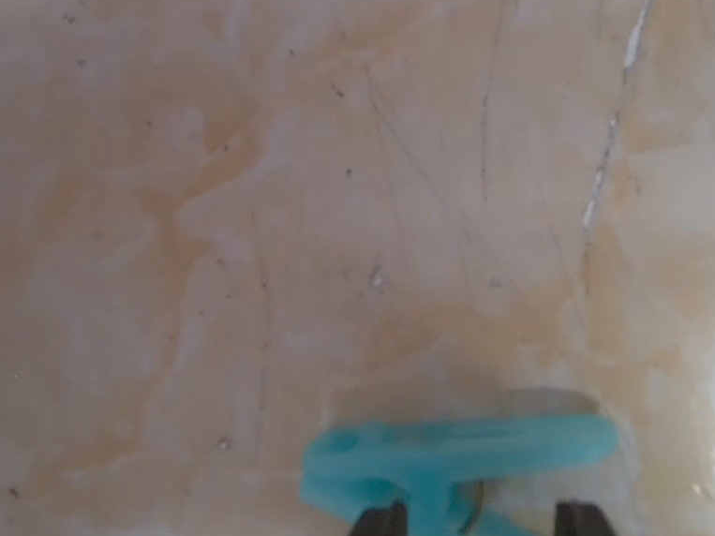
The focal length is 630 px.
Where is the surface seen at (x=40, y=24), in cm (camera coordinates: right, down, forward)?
(-6.4, -4.8, 13.9)

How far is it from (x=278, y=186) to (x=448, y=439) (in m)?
0.056

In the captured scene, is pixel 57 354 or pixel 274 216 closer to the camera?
pixel 274 216

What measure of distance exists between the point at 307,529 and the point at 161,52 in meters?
0.094

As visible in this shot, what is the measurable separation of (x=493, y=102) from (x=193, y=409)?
0.276 ft

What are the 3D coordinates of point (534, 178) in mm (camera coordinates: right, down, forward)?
(33, -15, 112)

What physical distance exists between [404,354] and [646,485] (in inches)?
1.97

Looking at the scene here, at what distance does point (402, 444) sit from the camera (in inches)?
4.81

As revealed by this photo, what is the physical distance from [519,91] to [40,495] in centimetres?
12.9

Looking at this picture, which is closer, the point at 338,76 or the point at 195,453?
the point at 338,76

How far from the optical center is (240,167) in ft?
0.426

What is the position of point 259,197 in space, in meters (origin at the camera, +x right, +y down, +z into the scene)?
(-0.018, -0.014, 0.130)

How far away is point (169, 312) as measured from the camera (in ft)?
0.459

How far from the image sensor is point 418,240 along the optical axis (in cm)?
12.1

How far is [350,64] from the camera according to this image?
0.392 ft

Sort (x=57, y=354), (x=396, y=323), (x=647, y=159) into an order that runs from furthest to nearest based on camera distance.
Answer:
(x=57, y=354), (x=396, y=323), (x=647, y=159)

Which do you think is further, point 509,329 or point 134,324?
point 134,324

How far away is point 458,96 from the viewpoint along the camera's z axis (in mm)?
114

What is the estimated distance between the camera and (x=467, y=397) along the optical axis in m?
0.122

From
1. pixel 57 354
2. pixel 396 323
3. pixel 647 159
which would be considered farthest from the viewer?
pixel 57 354

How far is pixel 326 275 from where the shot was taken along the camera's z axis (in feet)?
0.419

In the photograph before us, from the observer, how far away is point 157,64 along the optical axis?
0.132m

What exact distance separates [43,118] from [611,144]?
0.115 metres
